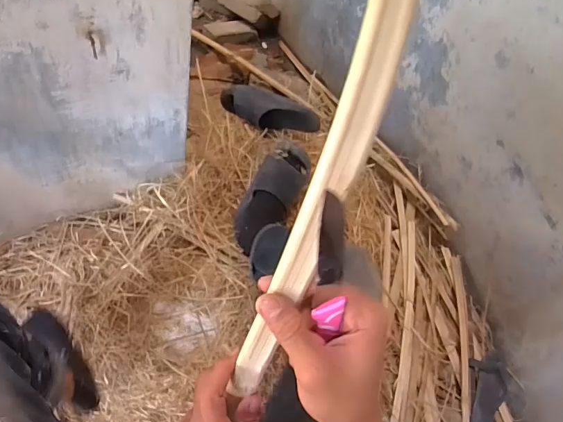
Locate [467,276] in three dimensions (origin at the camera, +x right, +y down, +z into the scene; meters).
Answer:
(0.535, 0.154, 1.120)

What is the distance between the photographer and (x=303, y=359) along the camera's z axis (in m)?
0.273

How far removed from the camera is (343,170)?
0.248 meters

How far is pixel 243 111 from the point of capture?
1.148m

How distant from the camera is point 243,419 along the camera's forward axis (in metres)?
0.342

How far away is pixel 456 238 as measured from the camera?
1126 millimetres

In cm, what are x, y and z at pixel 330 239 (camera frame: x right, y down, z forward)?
(2.9, 1.6, 25.3)

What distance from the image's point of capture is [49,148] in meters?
0.781

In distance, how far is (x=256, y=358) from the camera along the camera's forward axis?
325 mm

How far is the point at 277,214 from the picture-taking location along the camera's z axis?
1097mm

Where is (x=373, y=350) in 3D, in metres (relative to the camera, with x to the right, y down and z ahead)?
(0.068, 0.091, 0.282)

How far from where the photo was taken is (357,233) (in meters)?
1.065
